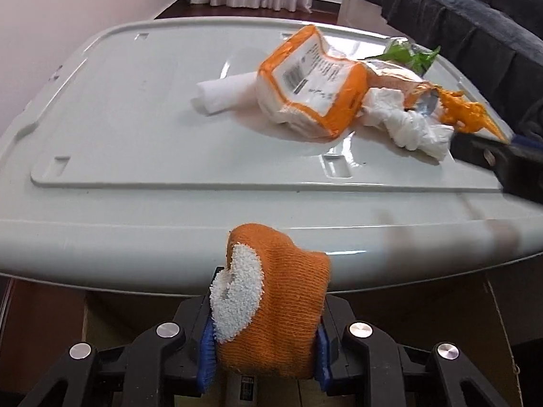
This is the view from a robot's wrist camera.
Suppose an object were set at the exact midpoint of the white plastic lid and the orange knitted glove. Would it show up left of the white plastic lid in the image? no
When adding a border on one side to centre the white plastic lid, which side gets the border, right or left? left
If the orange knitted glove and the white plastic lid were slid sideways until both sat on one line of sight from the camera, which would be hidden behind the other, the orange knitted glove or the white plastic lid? the white plastic lid
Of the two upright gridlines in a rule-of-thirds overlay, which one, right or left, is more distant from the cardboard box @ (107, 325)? right
